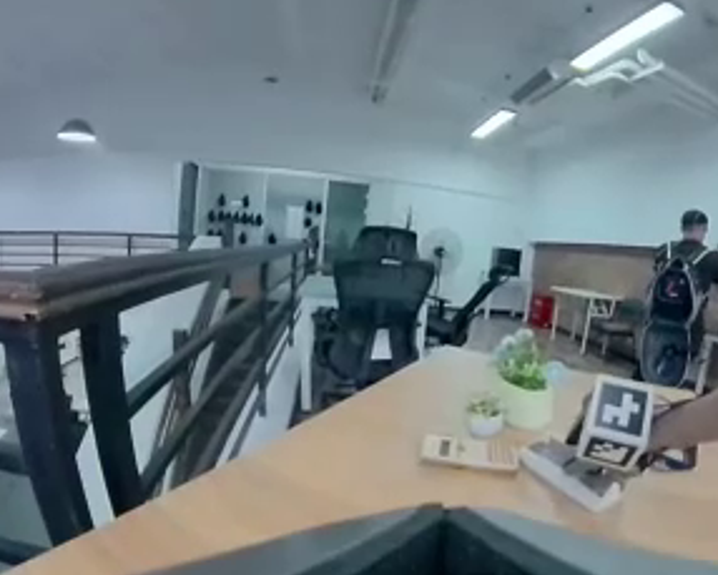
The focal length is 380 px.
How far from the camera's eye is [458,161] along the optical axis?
5.70 metres

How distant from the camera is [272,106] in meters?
5.45

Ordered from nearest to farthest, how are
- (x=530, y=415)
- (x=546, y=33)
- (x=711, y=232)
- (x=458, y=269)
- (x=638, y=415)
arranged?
(x=638, y=415)
(x=530, y=415)
(x=711, y=232)
(x=546, y=33)
(x=458, y=269)

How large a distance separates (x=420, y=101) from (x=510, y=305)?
3.61 metres

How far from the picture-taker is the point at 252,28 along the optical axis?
405.7 centimetres

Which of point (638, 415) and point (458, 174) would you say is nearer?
point (638, 415)

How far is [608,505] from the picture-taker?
38.6 centimetres

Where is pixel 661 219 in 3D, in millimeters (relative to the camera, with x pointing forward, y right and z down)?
(3268, 3232, -819)

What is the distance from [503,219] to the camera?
579.6cm

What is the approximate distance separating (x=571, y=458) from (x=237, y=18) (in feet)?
16.35

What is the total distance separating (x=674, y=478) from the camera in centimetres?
42.8

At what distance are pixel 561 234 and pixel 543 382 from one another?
5386mm

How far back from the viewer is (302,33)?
412.6cm

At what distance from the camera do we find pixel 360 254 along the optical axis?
179.6 cm

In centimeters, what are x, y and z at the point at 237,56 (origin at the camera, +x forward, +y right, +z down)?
(479.2, -172.8, -308.1)

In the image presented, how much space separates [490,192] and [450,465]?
589.1 cm

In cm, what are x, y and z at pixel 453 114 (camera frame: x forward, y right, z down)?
(559.2, 138.5, -276.1)

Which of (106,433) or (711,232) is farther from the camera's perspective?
(711,232)

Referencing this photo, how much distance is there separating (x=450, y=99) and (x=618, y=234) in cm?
313.7

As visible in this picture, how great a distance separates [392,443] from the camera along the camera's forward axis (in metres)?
0.59

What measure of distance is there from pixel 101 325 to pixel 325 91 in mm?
5780

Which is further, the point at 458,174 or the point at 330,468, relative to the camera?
the point at 458,174

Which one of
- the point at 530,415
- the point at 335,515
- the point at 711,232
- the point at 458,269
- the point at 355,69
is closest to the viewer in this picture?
the point at 335,515
